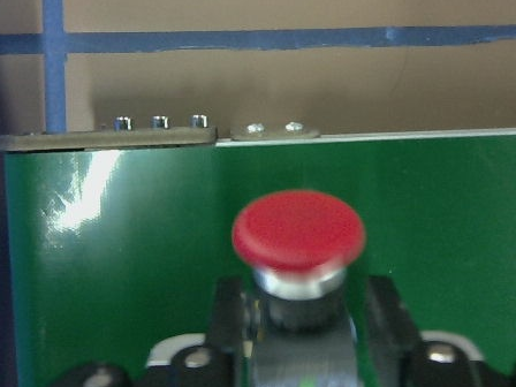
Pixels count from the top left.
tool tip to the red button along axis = 0.011 m.
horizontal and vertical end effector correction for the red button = Left 0.002 m, up 0.020 m.
